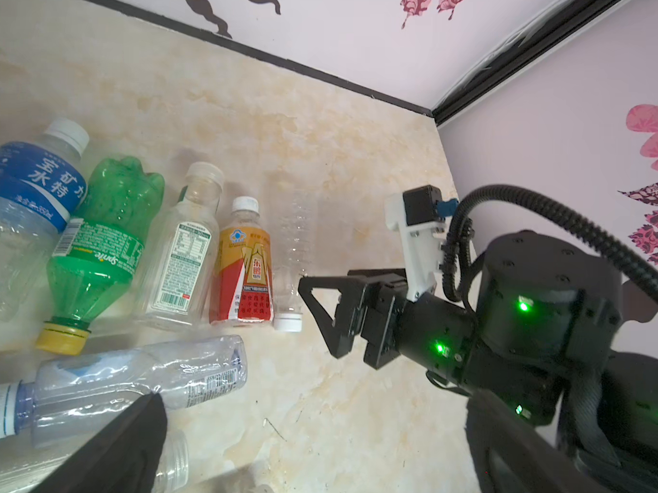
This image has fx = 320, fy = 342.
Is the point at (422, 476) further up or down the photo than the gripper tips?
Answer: down
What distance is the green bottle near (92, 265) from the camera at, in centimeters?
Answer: 24.9 cm
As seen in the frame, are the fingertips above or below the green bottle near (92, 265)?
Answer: below
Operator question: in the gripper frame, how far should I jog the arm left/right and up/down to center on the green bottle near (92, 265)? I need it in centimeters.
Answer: 16.9 cm left; 4.8 cm down
